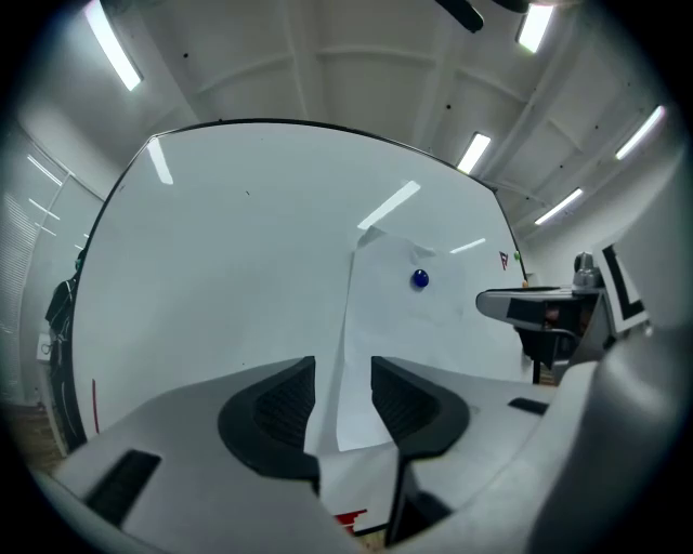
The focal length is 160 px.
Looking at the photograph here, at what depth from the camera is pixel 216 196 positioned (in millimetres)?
215

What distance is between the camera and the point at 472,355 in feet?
0.81

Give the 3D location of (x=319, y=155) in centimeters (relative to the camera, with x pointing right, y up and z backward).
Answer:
(-5.6, 25.5, -29.5)

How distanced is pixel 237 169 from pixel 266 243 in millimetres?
182

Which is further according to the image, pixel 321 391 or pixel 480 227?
pixel 480 227

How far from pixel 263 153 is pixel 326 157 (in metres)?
0.13

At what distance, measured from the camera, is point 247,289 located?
0.19 m

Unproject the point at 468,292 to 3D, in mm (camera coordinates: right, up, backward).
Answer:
(244, -32, -283)

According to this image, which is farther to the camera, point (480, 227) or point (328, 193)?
point (480, 227)

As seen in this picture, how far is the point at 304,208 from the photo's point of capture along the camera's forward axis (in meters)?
0.25

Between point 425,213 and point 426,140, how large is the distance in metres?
3.00

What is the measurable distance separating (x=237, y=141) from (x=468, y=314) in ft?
1.99

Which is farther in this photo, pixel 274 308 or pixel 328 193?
pixel 328 193

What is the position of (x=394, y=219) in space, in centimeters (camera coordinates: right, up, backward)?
(8.8, 10.6, -28.4)

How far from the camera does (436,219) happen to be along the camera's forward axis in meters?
0.32

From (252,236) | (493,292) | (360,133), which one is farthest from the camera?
(360,133)

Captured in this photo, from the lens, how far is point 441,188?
1.207 ft

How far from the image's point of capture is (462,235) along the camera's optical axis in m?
0.33

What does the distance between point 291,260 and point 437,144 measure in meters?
3.35

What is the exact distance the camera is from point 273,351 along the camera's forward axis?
17.8 cm

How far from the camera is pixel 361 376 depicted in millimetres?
188

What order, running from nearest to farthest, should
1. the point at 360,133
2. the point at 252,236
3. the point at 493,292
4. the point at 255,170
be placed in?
the point at 493,292 < the point at 252,236 < the point at 255,170 < the point at 360,133

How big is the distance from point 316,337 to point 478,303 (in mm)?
218
